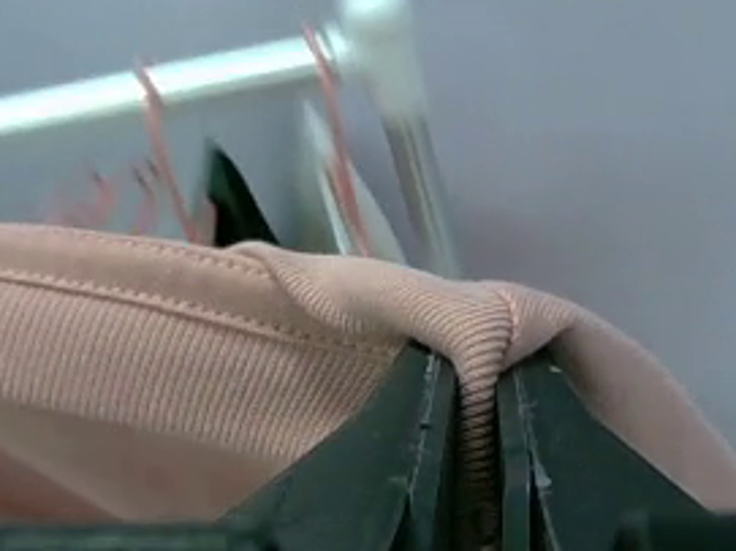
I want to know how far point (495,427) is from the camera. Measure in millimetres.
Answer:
It's 119 mm away.
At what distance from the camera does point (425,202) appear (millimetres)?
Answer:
Its depth is about 527 mm.
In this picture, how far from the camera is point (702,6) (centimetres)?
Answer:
It's about 60.3 cm away.
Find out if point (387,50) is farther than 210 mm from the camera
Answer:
Yes.
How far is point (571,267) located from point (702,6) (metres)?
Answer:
My estimate is 0.247 m.
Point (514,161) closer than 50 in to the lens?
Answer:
Yes.
